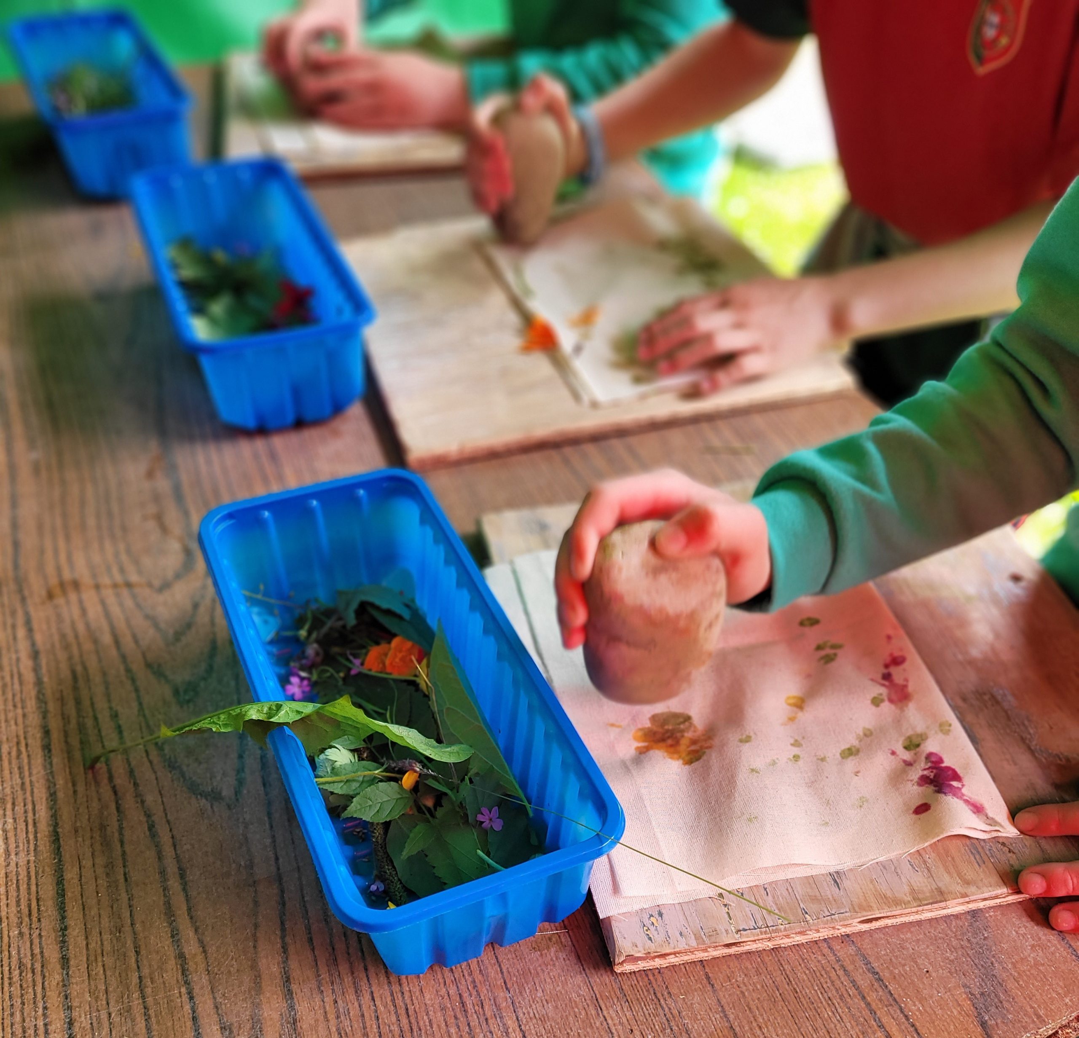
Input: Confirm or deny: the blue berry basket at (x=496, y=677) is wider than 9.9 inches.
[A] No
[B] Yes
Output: [A]
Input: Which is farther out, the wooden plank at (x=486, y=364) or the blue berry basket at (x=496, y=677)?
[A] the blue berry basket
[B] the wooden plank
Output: [B]
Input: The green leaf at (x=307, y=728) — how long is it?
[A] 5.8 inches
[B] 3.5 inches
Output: [A]
